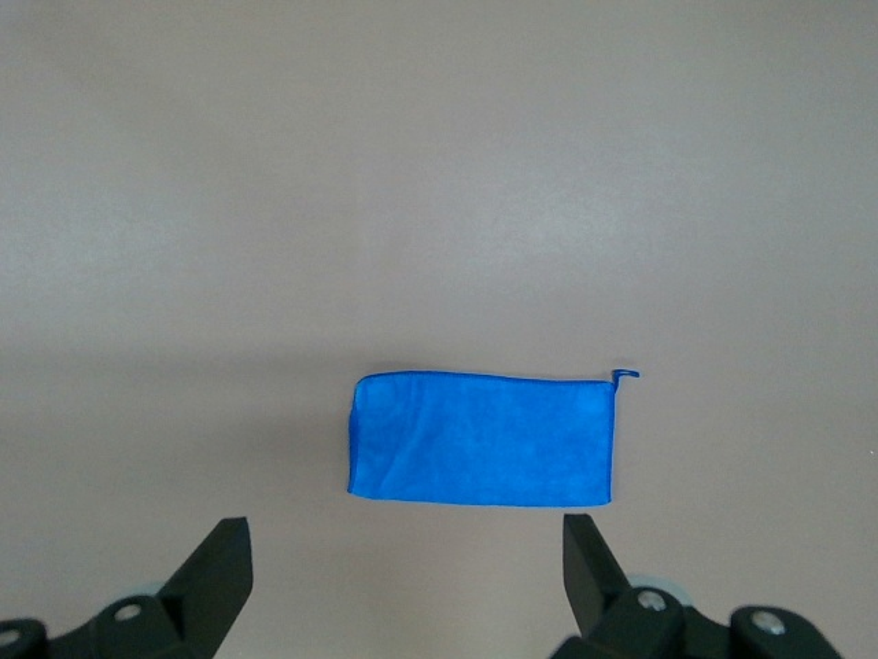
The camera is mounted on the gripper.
Is the bright blue towel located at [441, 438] positioned to the left or right of the gripper in this frame? Answer in a sentence. Relative to the end effector, the bright blue towel falls on the right.
Forward gap along the tool axis between gripper tips and the bright blue towel? (in cm) Answer in a sentence. The forward distance from the fingertips along the approach axis to the bright blue towel is 43.3 cm.
